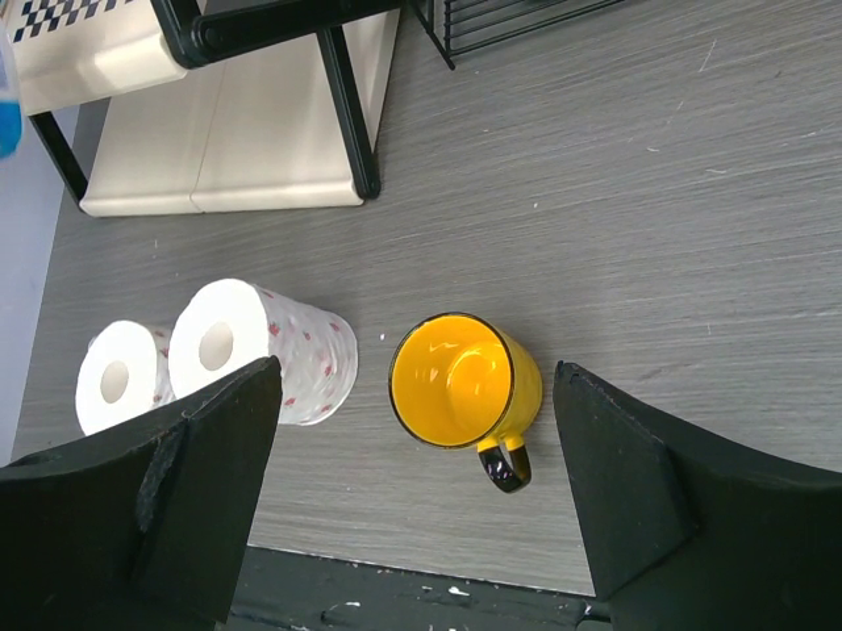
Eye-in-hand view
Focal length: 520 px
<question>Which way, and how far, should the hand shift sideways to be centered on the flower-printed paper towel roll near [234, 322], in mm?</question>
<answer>139 mm left.</answer>
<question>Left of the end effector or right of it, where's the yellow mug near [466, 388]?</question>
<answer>Right.</answer>
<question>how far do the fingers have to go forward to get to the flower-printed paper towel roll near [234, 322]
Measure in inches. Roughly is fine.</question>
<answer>6 in.</answer>
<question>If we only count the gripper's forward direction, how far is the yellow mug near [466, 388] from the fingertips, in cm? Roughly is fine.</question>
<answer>13 cm.</answer>
